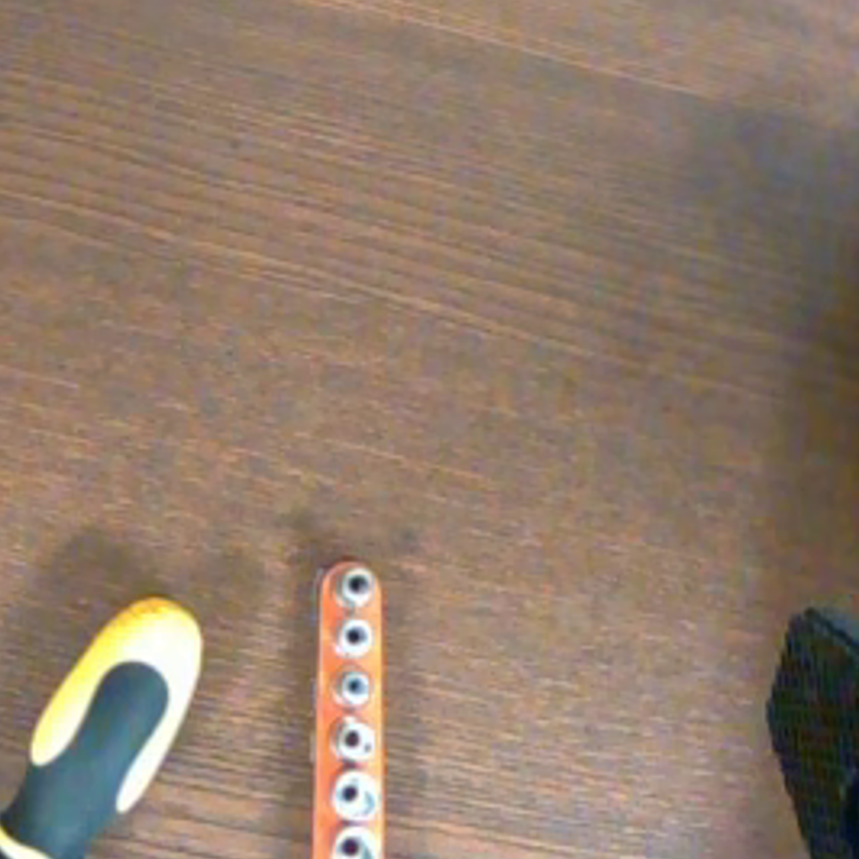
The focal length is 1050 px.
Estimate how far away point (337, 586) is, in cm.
27.6
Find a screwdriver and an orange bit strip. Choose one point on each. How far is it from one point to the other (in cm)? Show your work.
Screwdriver: at (98, 734), depth ≈ 24.6 cm
Orange bit strip: at (350, 718), depth ≈ 26.3 cm
Offset across the image ≈ 6.0 cm
Depth offset = 26.3 − 24.6 = 1.7 cm
Total distance = √(offset across the image² + depth offset²) = √(6.0² + 1.7²) = 6.2 cm
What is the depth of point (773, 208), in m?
0.349
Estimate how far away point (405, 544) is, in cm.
29.7
